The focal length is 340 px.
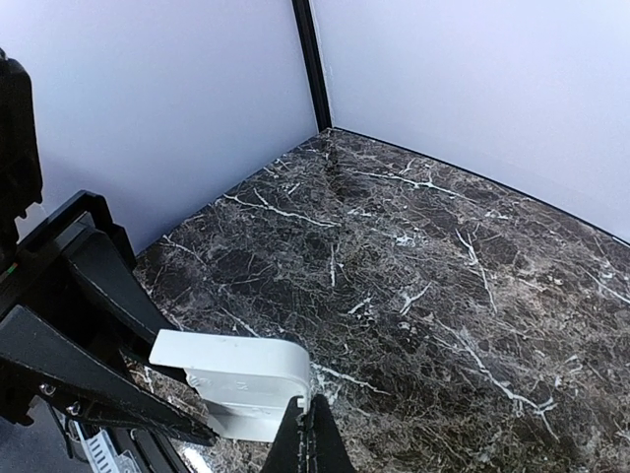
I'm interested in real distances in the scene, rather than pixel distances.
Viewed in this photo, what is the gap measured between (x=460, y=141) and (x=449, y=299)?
0.375m

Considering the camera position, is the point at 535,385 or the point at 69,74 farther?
the point at 69,74

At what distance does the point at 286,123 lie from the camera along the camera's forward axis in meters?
0.854

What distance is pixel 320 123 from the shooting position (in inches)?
36.37

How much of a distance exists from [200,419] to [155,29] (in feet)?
2.175

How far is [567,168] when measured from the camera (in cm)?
48.1

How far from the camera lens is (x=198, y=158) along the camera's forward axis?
713 mm

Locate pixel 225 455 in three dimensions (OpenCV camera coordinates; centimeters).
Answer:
(-9.5, 26.0, 33.7)

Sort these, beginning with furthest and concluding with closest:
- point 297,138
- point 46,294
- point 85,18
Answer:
point 297,138
point 85,18
point 46,294

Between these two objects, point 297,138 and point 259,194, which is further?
point 297,138

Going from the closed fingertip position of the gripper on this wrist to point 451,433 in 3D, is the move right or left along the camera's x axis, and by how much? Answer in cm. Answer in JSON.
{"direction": "right", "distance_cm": 16.3}

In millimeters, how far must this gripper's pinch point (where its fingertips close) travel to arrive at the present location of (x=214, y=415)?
31

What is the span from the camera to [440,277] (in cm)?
47.0

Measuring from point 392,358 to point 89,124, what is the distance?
0.631 meters

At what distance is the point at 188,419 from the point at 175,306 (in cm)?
46.9

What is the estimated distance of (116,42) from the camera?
47.8 cm

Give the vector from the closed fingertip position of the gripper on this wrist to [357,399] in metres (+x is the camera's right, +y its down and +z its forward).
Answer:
(0.061, 0.140, 0.273)

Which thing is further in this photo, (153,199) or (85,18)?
(153,199)

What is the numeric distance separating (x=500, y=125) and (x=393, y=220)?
288 mm

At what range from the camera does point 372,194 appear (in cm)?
63.8

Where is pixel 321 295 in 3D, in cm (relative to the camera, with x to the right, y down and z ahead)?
(2.3, 8.5, 49.1)

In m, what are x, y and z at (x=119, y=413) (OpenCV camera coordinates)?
(-0.073, 0.069, 0.107)

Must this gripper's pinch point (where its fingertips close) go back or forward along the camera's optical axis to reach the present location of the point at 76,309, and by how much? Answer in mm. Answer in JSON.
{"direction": "forward", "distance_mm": 24}

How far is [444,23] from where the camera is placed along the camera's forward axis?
0.505 m

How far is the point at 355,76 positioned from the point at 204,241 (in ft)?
1.718

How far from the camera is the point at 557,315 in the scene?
375mm

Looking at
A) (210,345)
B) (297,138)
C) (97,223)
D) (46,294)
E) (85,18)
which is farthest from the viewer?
(297,138)
